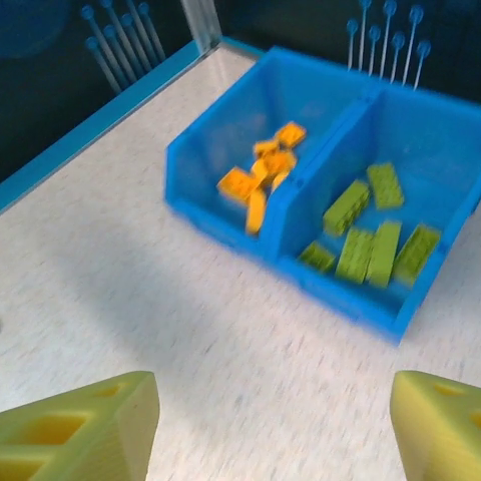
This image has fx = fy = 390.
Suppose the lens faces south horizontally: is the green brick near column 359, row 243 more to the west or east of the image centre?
west
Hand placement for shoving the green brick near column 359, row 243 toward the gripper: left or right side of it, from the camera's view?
right
